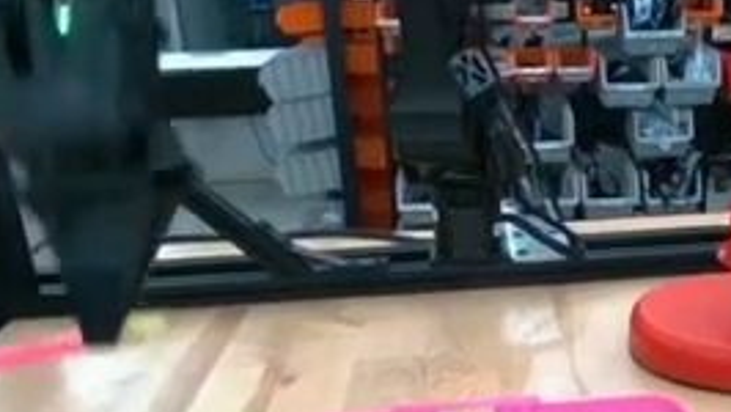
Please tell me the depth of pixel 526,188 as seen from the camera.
About 28.0 inches.
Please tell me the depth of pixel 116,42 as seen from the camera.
About 14.6 inches.
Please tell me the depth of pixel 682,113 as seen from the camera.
About 79.7 inches.
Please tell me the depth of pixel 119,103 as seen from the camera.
About 14.6 inches.
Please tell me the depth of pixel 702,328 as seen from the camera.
About 19.7 inches.
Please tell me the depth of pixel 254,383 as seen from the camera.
About 22.0 inches.
